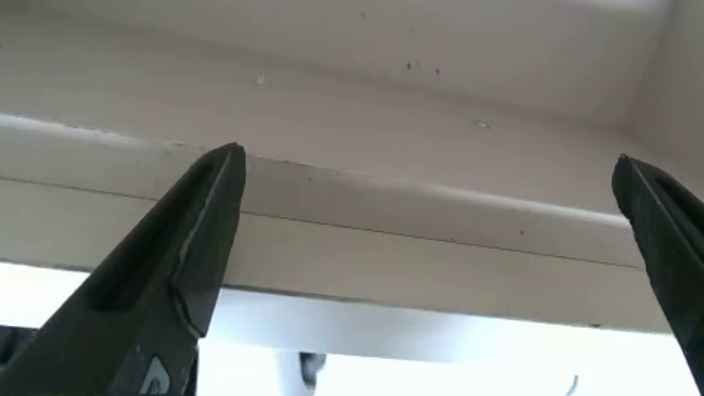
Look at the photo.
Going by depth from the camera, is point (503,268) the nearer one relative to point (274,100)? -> yes
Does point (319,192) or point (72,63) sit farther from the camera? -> point (72,63)
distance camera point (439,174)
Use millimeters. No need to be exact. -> 151 mm
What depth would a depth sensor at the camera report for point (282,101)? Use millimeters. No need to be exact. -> 186 mm
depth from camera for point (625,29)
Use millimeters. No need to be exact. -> 248 mm
